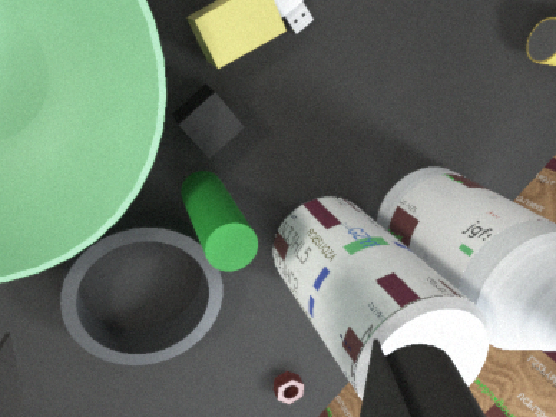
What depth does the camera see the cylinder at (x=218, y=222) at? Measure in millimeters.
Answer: ~228 millimeters.
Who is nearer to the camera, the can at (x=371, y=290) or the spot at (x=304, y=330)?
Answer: The can at (x=371, y=290).
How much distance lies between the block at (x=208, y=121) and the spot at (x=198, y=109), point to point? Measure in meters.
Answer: ~0.008 meters.
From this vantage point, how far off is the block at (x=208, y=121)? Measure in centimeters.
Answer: ~25.3 centimeters.
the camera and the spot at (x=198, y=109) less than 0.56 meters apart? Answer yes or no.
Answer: Yes.
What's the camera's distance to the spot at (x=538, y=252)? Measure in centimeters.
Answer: ~24.9 centimeters.
